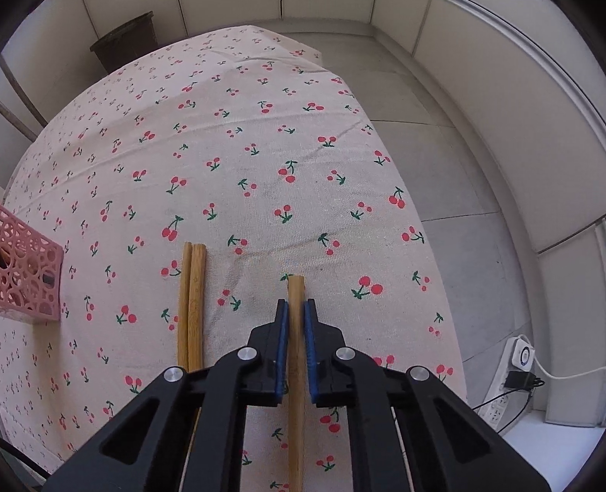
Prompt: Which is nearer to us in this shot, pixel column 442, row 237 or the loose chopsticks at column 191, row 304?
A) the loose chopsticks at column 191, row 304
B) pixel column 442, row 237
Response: A)

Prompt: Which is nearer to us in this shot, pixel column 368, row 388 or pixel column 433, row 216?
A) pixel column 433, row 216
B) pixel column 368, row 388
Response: B)

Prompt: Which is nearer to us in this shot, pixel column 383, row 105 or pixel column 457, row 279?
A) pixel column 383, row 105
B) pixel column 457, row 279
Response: B)

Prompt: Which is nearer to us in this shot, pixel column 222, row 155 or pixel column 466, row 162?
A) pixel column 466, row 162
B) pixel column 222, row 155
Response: B)

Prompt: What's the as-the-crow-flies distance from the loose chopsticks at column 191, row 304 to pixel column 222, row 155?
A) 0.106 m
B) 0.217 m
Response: A)

